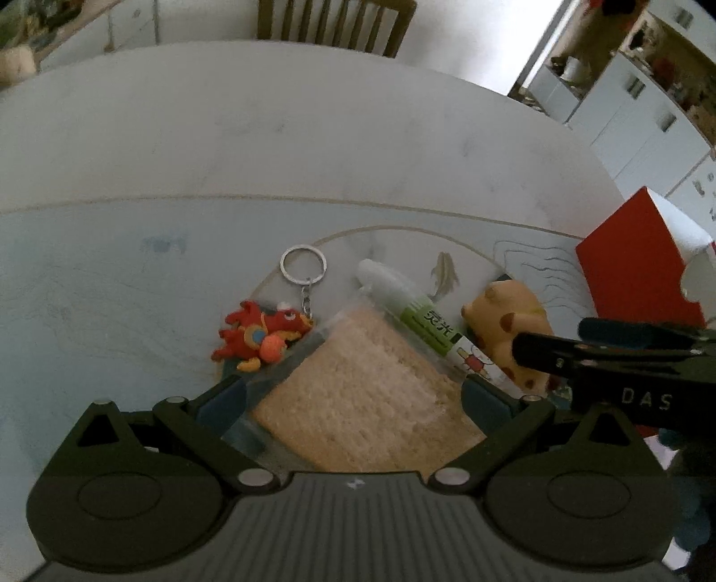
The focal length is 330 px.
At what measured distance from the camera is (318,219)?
231 millimetres

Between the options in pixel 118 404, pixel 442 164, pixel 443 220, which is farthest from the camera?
pixel 442 164

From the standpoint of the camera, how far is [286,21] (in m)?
0.730

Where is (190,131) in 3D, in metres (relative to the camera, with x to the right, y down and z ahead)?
(-0.145, -0.149, 0.244)

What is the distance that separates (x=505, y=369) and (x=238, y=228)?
19.3 centimetres

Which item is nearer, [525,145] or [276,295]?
[276,295]

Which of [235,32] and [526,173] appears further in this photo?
[235,32]

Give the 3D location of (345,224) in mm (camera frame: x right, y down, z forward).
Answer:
(-7, -53, 234)

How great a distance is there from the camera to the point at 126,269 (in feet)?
0.593

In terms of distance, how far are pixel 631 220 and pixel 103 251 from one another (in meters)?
0.423

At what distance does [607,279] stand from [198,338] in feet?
1.108

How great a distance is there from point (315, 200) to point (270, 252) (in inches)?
2.19

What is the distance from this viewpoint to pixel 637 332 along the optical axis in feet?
0.491

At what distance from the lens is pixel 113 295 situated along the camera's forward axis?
17.2 centimetres

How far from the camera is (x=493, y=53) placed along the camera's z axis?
34.22 inches

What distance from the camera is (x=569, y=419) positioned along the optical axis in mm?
80

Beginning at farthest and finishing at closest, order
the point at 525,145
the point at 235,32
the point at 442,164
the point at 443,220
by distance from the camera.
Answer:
the point at 235,32
the point at 525,145
the point at 442,164
the point at 443,220

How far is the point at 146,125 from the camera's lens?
237mm

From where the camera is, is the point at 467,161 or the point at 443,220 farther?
the point at 467,161

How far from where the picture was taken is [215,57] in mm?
307

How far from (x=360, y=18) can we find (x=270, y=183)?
0.909 meters

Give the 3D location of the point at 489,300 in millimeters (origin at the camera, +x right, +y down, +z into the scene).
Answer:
(85, 0, 201)

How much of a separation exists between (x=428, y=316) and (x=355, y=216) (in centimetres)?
9.5
